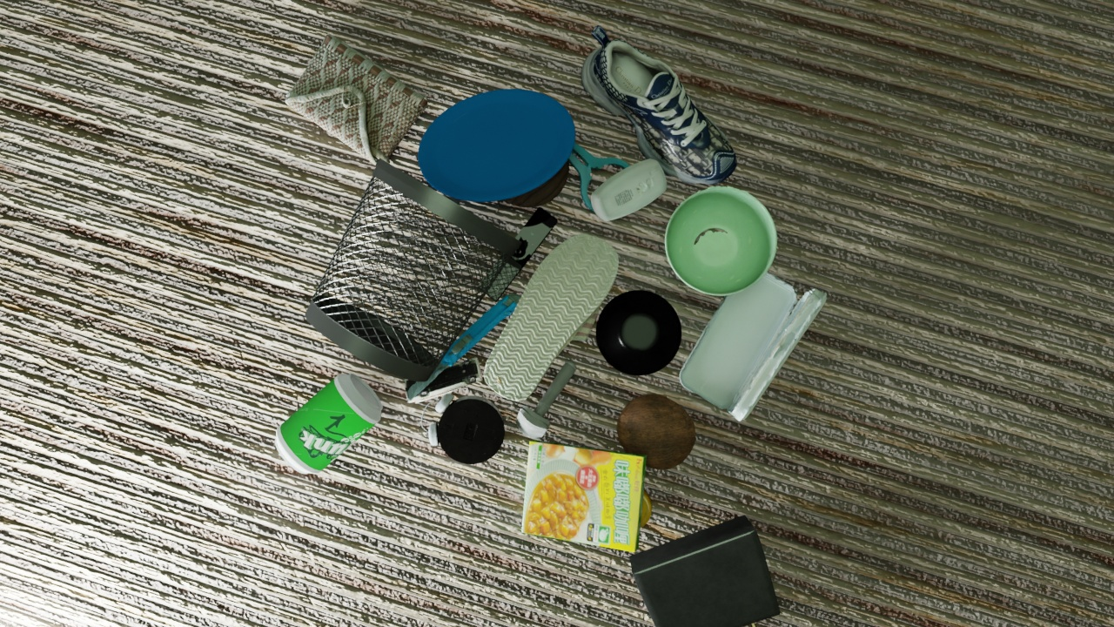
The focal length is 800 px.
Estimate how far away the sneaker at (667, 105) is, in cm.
110.4
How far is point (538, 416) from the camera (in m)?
1.110
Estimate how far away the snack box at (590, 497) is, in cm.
112.1
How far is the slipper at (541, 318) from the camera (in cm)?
114.1
